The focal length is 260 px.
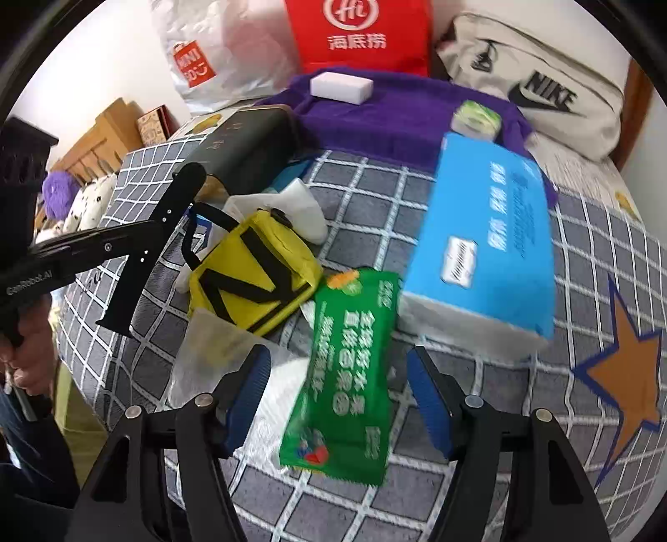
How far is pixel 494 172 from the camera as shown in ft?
0.458

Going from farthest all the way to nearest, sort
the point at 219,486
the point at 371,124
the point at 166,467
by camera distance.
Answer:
the point at 371,124
the point at 166,467
the point at 219,486

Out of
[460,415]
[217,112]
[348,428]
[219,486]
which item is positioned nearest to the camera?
[219,486]

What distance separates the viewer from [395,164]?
0.232 meters

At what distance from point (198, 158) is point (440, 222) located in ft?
0.704

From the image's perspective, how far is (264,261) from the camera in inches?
6.47

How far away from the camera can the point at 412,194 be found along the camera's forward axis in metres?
0.214

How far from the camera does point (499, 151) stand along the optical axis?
150 mm

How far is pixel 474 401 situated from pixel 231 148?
24.3 centimetres

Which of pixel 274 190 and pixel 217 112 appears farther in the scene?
pixel 217 112

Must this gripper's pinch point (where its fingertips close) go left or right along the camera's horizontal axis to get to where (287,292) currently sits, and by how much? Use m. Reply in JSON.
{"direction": "left", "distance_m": 0.034}

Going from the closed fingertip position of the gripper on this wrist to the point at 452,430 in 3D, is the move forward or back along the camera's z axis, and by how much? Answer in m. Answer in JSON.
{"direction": "back", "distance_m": 0.066}

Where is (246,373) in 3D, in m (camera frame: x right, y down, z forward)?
(-0.036, 0.035, 0.091)

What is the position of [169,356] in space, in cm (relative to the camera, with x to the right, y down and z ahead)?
(-14.0, 6.0, 17.2)

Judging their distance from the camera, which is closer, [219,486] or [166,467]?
[219,486]

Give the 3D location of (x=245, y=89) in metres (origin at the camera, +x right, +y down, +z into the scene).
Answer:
(-0.167, -0.349, 0.341)

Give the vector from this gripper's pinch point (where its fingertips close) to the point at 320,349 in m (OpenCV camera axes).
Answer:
(-0.011, -0.002, 0.002)

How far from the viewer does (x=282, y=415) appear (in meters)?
0.134

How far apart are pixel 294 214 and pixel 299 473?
0.586 feet

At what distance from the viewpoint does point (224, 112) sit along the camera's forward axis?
0.379 meters

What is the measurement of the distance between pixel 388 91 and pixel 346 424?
42.6cm

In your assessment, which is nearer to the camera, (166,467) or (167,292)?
(166,467)

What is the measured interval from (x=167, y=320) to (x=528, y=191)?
0.297m

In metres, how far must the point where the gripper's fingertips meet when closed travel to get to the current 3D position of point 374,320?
0.026

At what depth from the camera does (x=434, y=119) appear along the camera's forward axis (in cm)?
26.4

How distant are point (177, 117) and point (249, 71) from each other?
0.491 m

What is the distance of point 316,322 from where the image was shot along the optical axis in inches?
5.61
